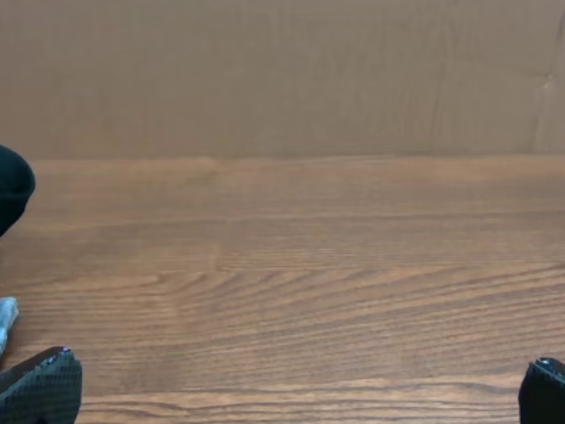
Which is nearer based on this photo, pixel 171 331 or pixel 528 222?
pixel 171 331

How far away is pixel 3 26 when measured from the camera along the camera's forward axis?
536mm

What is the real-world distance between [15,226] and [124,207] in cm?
10.3

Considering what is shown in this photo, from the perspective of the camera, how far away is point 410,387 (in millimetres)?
298

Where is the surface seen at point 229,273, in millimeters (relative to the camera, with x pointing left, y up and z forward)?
(45, -53, 403)

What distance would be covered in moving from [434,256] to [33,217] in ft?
1.31

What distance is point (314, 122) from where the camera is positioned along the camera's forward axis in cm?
60.5

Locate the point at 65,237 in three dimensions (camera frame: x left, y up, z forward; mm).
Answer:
(206, -25, 454)

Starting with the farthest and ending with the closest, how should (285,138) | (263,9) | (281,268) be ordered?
(285,138) > (263,9) > (281,268)

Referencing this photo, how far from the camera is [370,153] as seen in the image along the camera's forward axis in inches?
24.77

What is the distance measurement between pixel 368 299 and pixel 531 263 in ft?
0.54

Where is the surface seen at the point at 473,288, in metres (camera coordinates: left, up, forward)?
(-0.160, -0.064, 0.383)

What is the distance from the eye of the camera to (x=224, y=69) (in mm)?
568

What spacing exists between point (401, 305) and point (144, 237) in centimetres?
24.7

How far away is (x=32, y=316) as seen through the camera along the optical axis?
358 mm

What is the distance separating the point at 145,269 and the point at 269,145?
0.879 ft

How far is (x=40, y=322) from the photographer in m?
0.35

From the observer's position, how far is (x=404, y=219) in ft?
1.58

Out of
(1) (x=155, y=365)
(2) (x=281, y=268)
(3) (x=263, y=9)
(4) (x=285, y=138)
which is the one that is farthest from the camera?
(4) (x=285, y=138)

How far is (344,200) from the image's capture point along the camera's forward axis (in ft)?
1.70

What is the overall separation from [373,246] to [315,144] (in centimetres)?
22.3

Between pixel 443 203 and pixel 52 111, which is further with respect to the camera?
pixel 52 111

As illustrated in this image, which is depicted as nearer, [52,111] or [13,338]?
[13,338]
